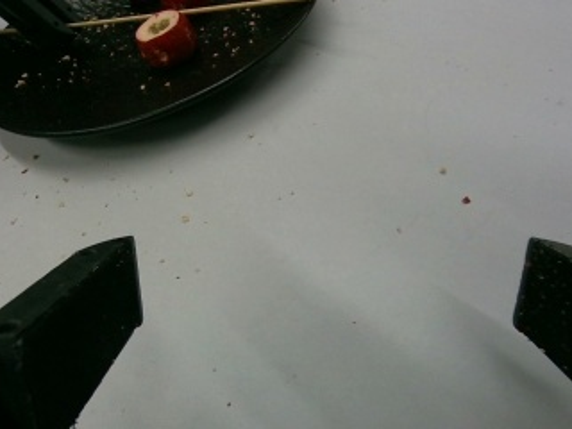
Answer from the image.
the point at (349, 213) vs the point at (408, 369) nearer = the point at (408, 369)
closer to viewer the point at (168, 292) vs the point at (513, 63) = the point at (168, 292)
the point at (154, 311) camera distance = 137 mm
farther object (the point at (240, 188) | the point at (338, 290)) = the point at (240, 188)
the point at (240, 188) to the point at (168, 292) dist = 50 mm
